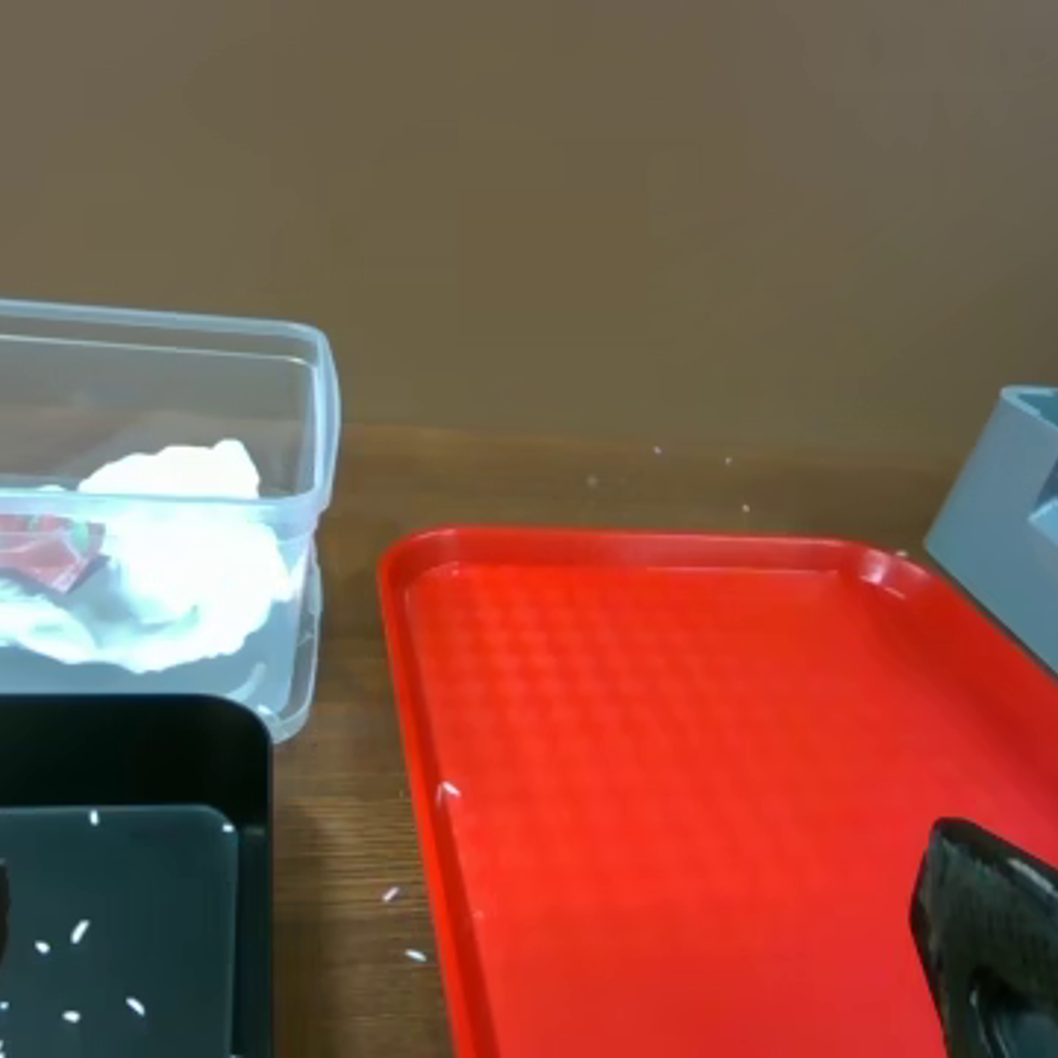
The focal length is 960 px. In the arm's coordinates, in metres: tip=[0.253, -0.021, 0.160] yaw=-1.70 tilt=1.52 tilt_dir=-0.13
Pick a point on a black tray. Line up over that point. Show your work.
Black tray: at (166, 853)
Where the gripper would land: below the picture
Offset right in the picture ≈ -0.072 m
Offset up in the picture ≈ 0.147 m
Picture right, in the arm's axes = (cos(yaw), sin(yaw)) = (cos(-1.70), sin(-1.70)) = (-0.129, -0.992)
Picture up, in the arm's axes = (-sin(yaw), cos(yaw)) = (0.992, -0.129)
Move = offset right × picture right + offset up × picture up = -0.072 × (-0.129, -0.992) + 0.147 × (0.992, -0.129) = (0.155, 0.052) m
Goal = tip + move = (0.253, -0.021) + (0.155, 0.052) = (0.408, 0.031) m
Distance to move = √(0.155² + 0.052²) = 0.163 m
Lined up to begin with (within 0.02 m)? 0.163 ≥ 0.02, so no
